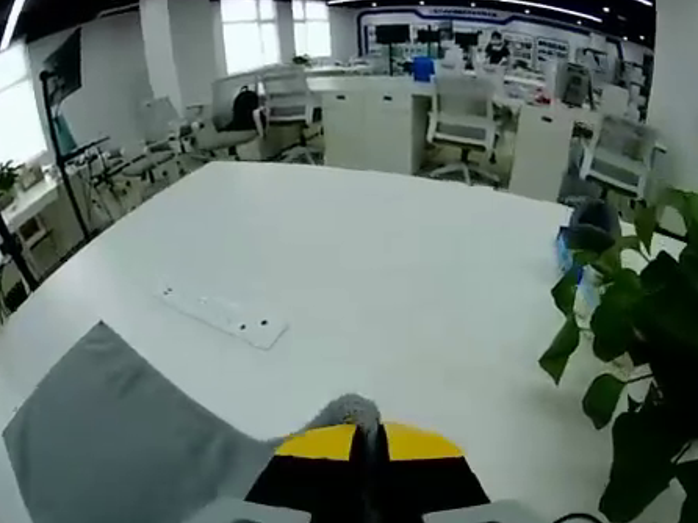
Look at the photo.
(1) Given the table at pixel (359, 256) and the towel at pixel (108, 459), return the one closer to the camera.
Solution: the towel
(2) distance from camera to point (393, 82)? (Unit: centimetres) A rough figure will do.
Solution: 274 cm
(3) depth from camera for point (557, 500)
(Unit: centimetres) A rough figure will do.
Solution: 23 cm
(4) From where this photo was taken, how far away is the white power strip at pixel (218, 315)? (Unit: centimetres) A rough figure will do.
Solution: 50 cm
